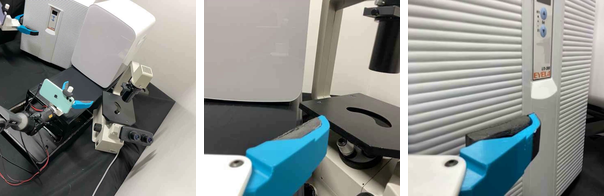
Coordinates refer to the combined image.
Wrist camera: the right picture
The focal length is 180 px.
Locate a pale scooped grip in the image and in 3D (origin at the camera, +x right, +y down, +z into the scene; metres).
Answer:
[544,88], at (0.048, -0.011, 0.228)

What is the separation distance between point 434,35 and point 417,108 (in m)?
0.05

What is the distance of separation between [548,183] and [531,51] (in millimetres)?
193

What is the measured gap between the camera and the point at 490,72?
165 mm

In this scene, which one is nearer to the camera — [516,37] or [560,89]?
[516,37]

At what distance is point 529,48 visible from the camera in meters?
0.20

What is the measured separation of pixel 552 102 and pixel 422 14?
0.18 metres

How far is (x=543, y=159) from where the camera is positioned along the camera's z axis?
0.819 feet

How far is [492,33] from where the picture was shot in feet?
0.53

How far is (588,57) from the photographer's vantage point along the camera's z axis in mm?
315

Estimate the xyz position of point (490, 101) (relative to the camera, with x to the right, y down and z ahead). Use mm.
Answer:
(-15, 3, 170)

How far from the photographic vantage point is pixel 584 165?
0.42m

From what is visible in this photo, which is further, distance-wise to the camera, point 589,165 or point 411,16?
point 589,165

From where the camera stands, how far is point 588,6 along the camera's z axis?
11.28 inches

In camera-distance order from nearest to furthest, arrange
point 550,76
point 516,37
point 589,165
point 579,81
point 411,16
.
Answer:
point 411,16 < point 516,37 < point 550,76 < point 579,81 < point 589,165

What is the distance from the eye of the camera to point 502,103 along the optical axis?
0.594ft

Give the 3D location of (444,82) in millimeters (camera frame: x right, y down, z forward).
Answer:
(-46, -11, 138)
